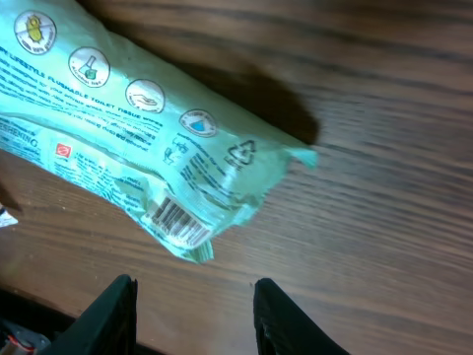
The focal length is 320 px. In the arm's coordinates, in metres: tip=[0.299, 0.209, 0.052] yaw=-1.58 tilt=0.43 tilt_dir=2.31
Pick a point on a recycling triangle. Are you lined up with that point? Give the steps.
Recycling triangle: at (242, 153)
Going straight down, the gripper lands at: (233, 213)
Gap right in the picture ≈ 0.001 m
Gap up in the picture ≈ 0.028 m
Picture right, in the arm's axes = (cos(yaw), sin(yaw)) = (cos(-1.58), sin(-1.58)) = (-0.009, -1.000)
Picture up, in the arm's axes = (-sin(yaw), cos(yaw)) = (1.000, -0.009)
Move = gap right × picture right + gap up × picture up = 0.001 × (-0.009, -1.000) + 0.028 × (1.000, -0.009) = (0.028, -0.001) m
New position = tip + move = (0.299, 0.209) + (0.028, -0.001) = (0.327, 0.208) m
Length of the move = √(0.028² + (-0.001)²) = 0.028 m
Lined up (within 0.02 m)? 0.028 ≥ 0.02, so no
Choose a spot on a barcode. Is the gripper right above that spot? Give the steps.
Barcode: at (178, 219)
Going straight down, the gripper lands at: (233, 213)
Gap right in the picture ≈ -0.021 m
Gap up in the picture ≈ -0.007 m
Picture right, in the arm's axes = (cos(yaw), sin(yaw)) = (cos(-1.58), sin(-1.58)) = (-0.009, -1.000)
Picture up, in the arm's axes = (-sin(yaw), cos(yaw)) = (1.000, -0.009)
Move = gap right × picture right + gap up × picture up = -0.021 × (-0.009, -1.000) + (-0.007) × (1.000, -0.009) = (-0.007, 0.021) m
New position = tip + move = (0.299, 0.209) + (-0.007, 0.021) = (0.292, 0.230) m
Length of the move = √((-0.007)² + 0.021²) = 0.022 m
Lined up (within 0.02 m)? 0.022 ≥ 0.02, so no
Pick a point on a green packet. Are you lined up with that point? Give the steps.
Green packet: at (128, 148)
Going straight down, the gripper lands at: (233, 213)
Gap right in the picture ≈ -0.038 m
Gap up in the picture ≈ 0.023 m
Picture right, in the arm's axes = (cos(yaw), sin(yaw)) = (cos(-1.58), sin(-1.58)) = (-0.009, -1.000)
Picture up, in the arm's axes = (-sin(yaw), cos(yaw)) = (1.000, -0.009)
Move = gap right × picture right + gap up × picture up = -0.038 × (-0.009, -1.000) + 0.023 × (1.000, -0.009) = (0.023, 0.038) m
New position = tip + move = (0.299, 0.209) + (0.023, 0.038) = (0.322, 0.247) m
Length of the move = √(0.023² + 0.038²) = 0.044 m
Lined up (within 0.02 m)? 0.044 ≥ 0.02, so no
